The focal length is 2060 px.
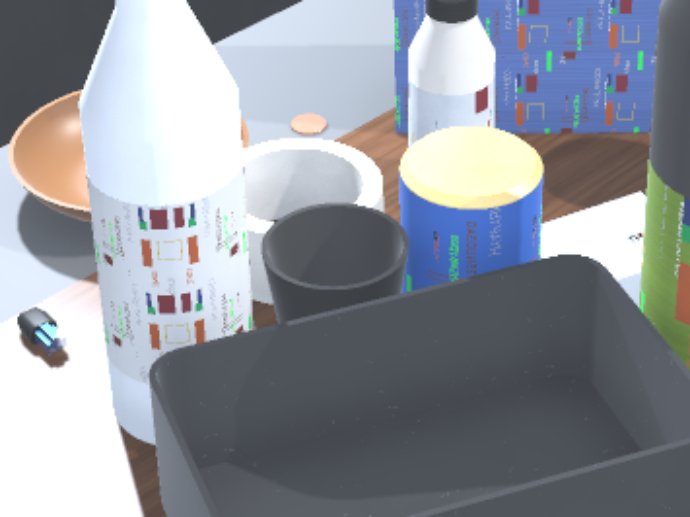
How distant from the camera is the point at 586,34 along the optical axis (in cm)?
123.7

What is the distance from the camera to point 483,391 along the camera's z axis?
3.526ft

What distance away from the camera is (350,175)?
1179 mm

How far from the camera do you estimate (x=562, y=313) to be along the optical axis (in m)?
1.063

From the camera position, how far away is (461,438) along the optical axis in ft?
3.441

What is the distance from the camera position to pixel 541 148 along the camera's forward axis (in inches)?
49.88

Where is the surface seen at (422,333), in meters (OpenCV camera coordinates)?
(0.039, 0.037, 1.037)

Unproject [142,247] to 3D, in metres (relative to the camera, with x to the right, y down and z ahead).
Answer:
(-0.096, -0.005, 0.980)

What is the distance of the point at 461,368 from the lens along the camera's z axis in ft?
3.478

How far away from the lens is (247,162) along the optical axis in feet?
3.863

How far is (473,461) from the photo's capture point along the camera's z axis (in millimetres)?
1034

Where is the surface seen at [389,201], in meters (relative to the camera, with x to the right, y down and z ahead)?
(0.027, -0.034, 1.225)
